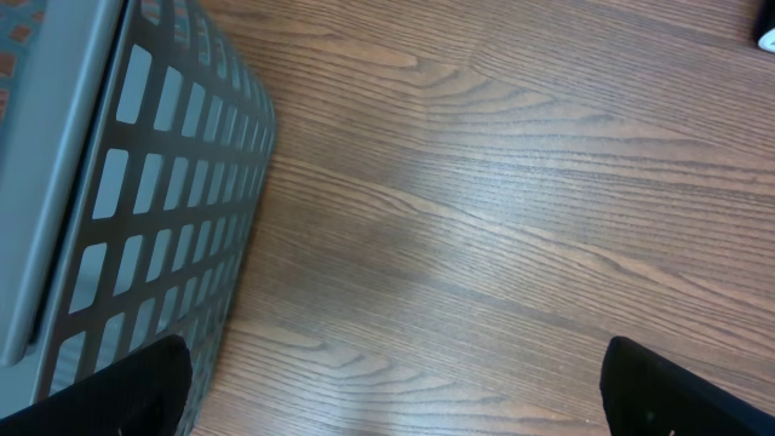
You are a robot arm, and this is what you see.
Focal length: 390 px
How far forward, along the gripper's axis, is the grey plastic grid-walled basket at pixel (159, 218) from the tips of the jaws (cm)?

The approach depth from the fingertips to the grey plastic grid-walled basket at pixel (159, 218) is about 9.2 centimeters.

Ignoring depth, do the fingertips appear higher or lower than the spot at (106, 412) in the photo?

The fingertips are higher in the photo.

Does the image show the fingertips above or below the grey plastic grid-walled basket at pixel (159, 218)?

In the image, the fingertips are below the grey plastic grid-walled basket at pixel (159, 218).

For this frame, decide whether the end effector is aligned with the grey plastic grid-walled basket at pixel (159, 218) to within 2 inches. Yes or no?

no

